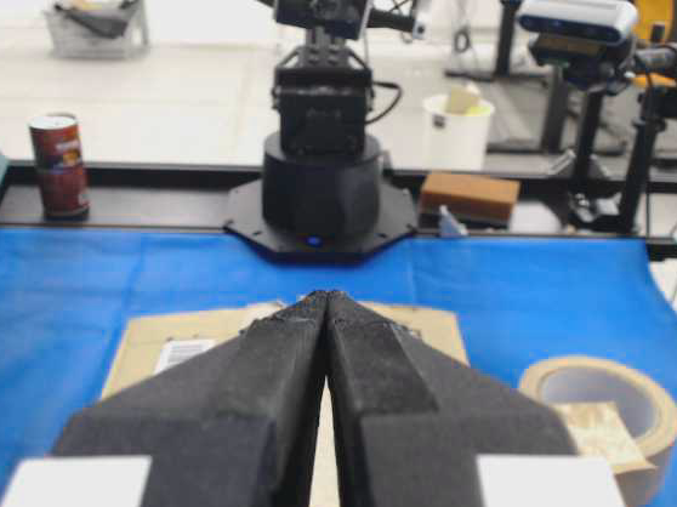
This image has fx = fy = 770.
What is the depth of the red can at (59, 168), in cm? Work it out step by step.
Physical size ≈ 4.9 cm
Edge pixels: (36, 172), (83, 166)
Apparent size = √((83 - 36)² + (172 - 166)²) = 47 px
Distance = focal length × physical size / apparent size = 770 × 4.9 / 47 = 80.3 cm
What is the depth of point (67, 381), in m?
0.585
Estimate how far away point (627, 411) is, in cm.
51.8
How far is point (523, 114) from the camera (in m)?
3.103
